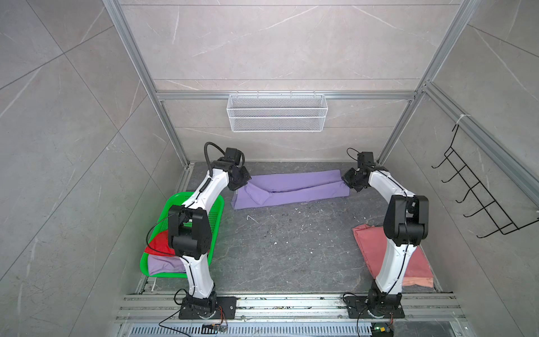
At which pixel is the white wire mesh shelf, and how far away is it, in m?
(308, 115), 0.898 m
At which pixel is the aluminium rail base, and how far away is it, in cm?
(140, 317), 73.9 cm
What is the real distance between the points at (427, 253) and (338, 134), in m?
0.694
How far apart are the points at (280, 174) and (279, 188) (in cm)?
12.3
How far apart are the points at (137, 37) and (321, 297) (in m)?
1.203
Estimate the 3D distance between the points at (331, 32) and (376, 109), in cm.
43.3
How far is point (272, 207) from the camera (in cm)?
102.7
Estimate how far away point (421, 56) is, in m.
0.832
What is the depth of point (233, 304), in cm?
75.8
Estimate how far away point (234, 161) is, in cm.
74.0
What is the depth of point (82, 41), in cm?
59.6
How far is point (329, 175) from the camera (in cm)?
115.1
